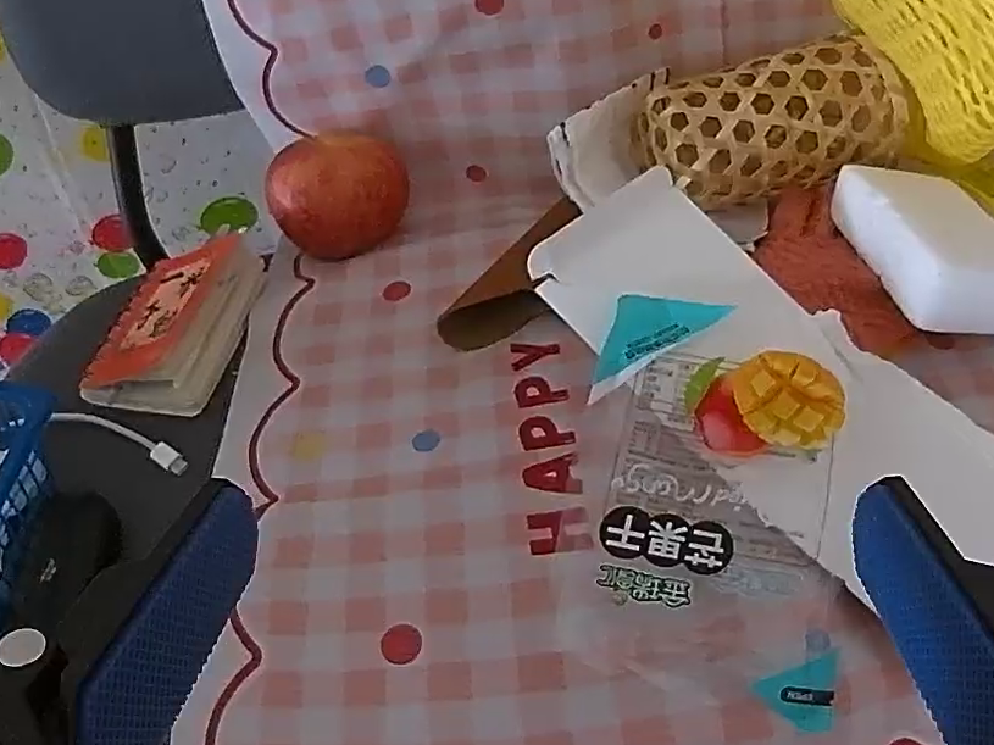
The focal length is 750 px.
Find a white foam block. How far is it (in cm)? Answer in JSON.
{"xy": [934, 248], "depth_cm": 27.5}
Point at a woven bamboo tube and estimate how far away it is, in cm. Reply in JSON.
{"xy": [770, 132], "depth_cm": 36.6}
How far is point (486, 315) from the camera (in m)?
0.360
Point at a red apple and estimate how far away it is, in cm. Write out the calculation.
Position in the image: (337, 193)
Edge pixels: (266, 196), (410, 196)
Apparent span = 410 - 266 = 144 px
Actual span ≈ 8.2 cm
Depth = focal length * actual span / apparent span = 750 * 8.2 / 144 = 42.7 cm
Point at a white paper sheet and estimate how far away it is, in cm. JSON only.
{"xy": [788, 327], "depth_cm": 27.5}
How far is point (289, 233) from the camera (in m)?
0.407
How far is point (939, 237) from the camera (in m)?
0.284
